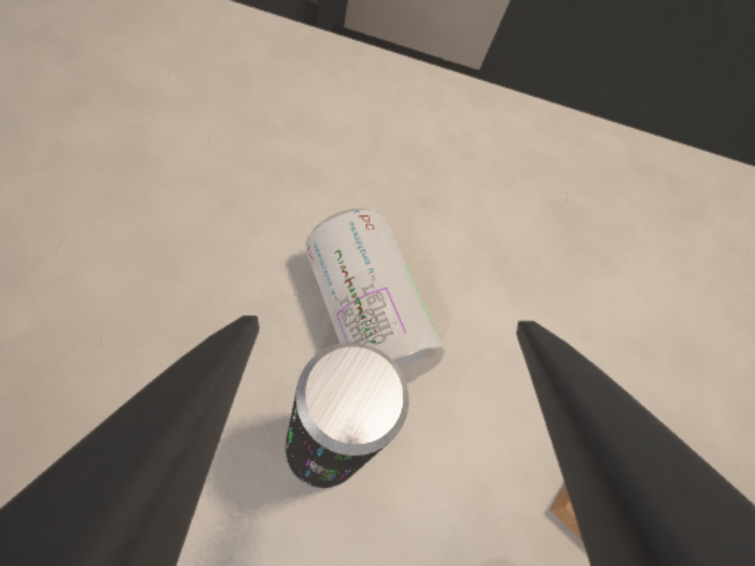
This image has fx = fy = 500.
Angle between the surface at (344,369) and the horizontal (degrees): 0 deg
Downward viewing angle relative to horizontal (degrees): 59 deg
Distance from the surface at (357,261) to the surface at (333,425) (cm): 14.6 centimetres
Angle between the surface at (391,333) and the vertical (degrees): 75 deg
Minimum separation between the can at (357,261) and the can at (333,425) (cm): 1.3 centimetres
